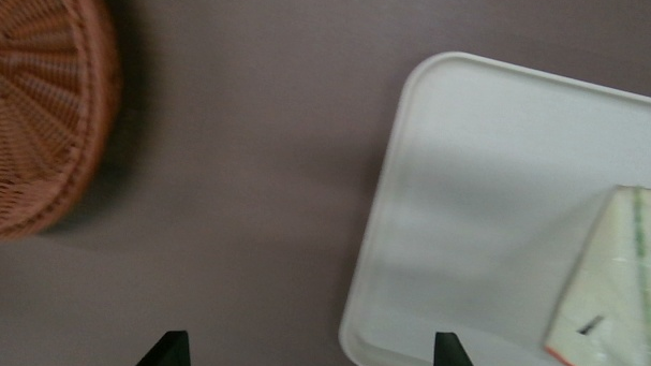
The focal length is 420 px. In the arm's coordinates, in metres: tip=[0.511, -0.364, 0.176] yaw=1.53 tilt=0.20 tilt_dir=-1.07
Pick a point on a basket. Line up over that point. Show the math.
Basket: at (60, 83)
Going straight down, the gripper lands at: (367, 211)
Error right in the image ≈ -0.244 m
Error up in the image ≈ 0.101 m
Image right, in the arm's axes = (cos(yaw), sin(yaw)) = (cos(1.53), sin(1.53)) = (0.041, 0.999)
Image up, in the arm's axes = (-sin(yaw), cos(yaw)) = (-0.999, 0.041)
Move = error right · image right + error up · image up = -0.244 · (0.041, 0.999) + 0.101 · (-0.999, 0.041) = (-0.111, -0.240) m
Target = tip + move = (0.511, -0.364) + (-0.111, -0.240) = (0.400, -0.604) m
Length of the move = √((-0.111)² + (-0.240)²) = 0.264 m
Lined up to begin with (within 0.02 m)? 0.264 ≥ 0.02, so no
